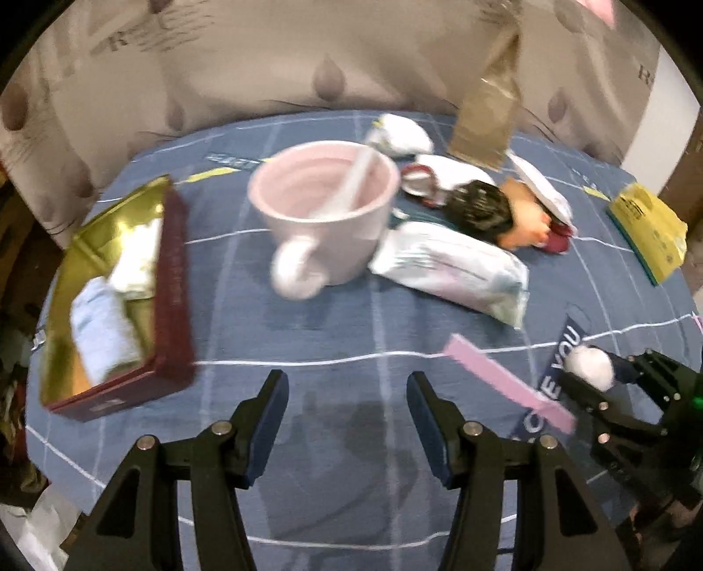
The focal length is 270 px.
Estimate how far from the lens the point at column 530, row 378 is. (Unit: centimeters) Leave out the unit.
16.5

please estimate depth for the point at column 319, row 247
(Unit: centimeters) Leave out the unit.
15.8

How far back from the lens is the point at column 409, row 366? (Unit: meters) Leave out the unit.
0.169

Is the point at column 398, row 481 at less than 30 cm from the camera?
Yep.

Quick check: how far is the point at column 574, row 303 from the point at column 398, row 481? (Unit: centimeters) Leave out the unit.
22.9

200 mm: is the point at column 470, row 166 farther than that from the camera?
Yep.

